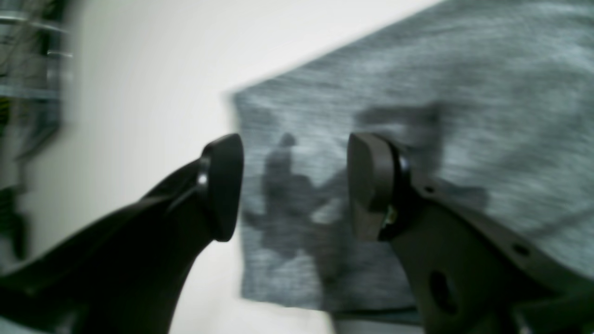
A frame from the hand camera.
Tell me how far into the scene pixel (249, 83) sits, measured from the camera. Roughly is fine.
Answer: 19 centimeters.
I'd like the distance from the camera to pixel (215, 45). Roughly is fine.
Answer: 22 centimeters.
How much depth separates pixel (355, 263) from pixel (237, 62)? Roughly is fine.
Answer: 6 centimeters.
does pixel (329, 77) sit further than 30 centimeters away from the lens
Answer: No.
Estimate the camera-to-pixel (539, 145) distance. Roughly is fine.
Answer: 11 centimeters.
